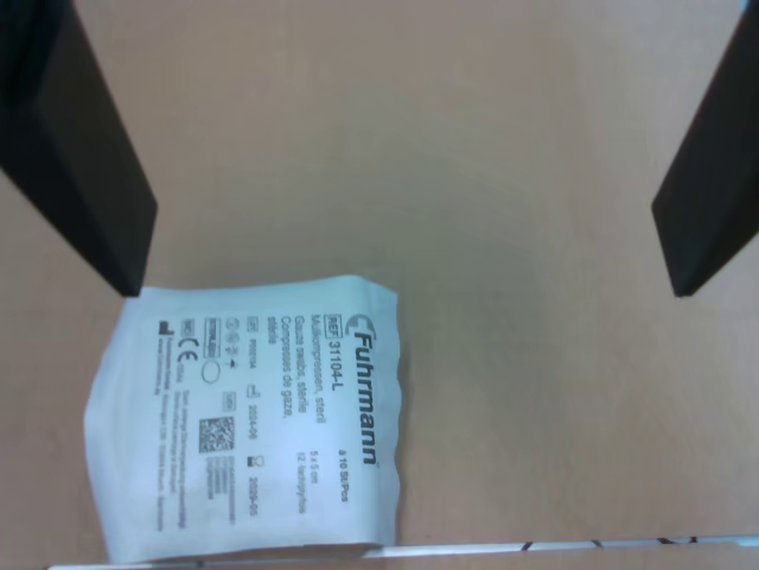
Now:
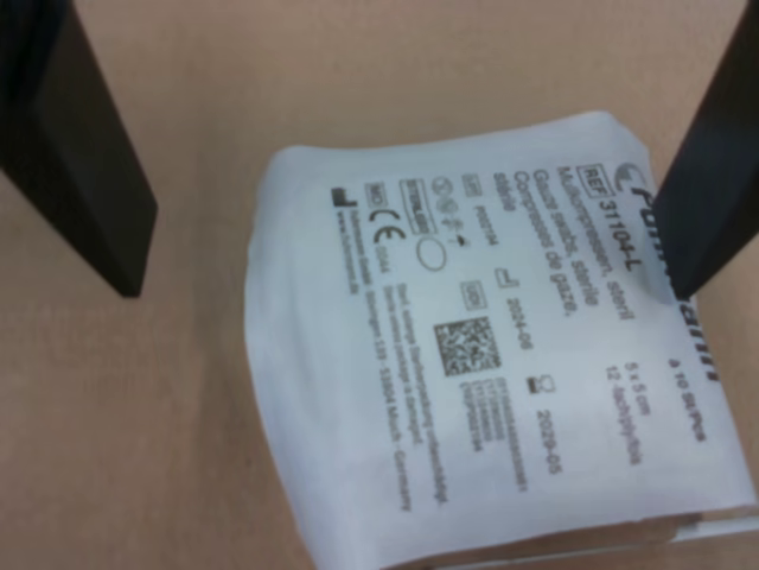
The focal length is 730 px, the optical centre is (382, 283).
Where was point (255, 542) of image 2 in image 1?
[93, 538]
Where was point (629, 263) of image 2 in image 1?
[334, 385]
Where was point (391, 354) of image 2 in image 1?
[169, 436]
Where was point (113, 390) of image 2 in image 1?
[19, 432]
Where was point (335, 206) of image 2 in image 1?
[159, 333]
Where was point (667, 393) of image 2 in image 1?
[331, 471]
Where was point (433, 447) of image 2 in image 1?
[182, 495]
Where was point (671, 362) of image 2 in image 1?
[340, 452]
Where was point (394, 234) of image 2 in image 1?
[191, 356]
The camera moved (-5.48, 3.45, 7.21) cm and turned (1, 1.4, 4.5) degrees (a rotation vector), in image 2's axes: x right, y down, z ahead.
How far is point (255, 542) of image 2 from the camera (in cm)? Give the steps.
In image 1: (93, 538)
Lens distortion: small
With the camera's turn undone = (93, 538) rotated by (-1, -1.4, -4.5) degrees = (92, 578)
Shift in x = 92 - 255 = -163 px
Pixels from centre = 92 - 382 = -290 px
Depth = (focal length * move right - pixels from centre * move ahead) / shift = (730 * (-5.48) - (-290) * 7.21) / (-163) = (-4000.4 - (-2090.9)) / (-163) = -1909.5 / (-163) = 11.7 cm
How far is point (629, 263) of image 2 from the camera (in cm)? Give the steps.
In image 1: (334, 385)
Lens distortion: small
With the camera's turn undone = (334, 385) rotated by (-1, -1.4, -4.5) degrees = (325, 402)
Shift in x = 325 - 629 = -304 px
Pixels from centre = 325 - 382 = -57 px
Depth = (focal length * move right - pixels from centre * move ahead) / shift = (730 * (-5.48) - (-57) * 7.21) / (-304) = (-4000.4 - (-410.97)) / (-304) = -3589.43 / (-304) = 11.8 cm
